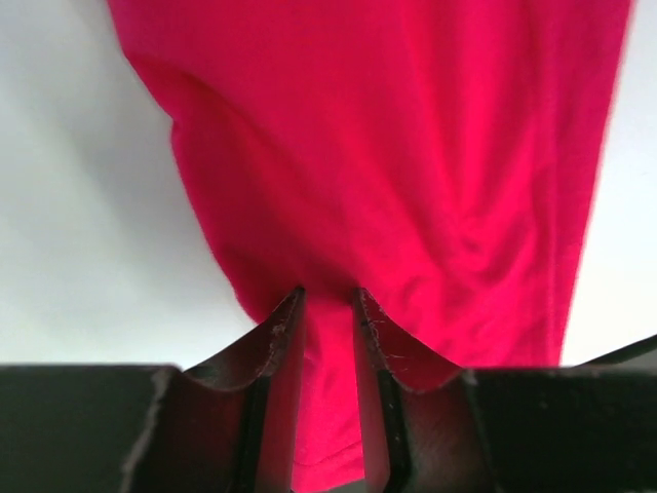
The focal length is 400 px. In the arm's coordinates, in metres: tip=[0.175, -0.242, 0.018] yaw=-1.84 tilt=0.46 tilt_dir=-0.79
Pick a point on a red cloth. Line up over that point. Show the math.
Red cloth: at (395, 148)
Going straight down, the gripper lands at: (324, 291)
Error right in the image ≈ 0.025 m
Error up in the image ≈ 0.053 m
Image right, in the arm's axes = (cos(yaw), sin(yaw)) = (cos(-1.84), sin(-1.84)) = (-0.266, -0.964)
Image up, in the arm's axes = (-sin(yaw), cos(yaw)) = (0.964, -0.266)
Move = error right * image right + error up * image up = 0.025 * (-0.266, -0.964) + 0.053 * (0.964, -0.266) = (0.044, -0.038) m
New position = tip + move = (0.175, -0.242) + (0.044, -0.038) = (0.219, -0.280) m
Length of the move = sqrt(0.044^2 + (-0.038)^2) = 0.058 m
Lined up before moving (within 0.02 m)? 0.058 >= 0.02, so no
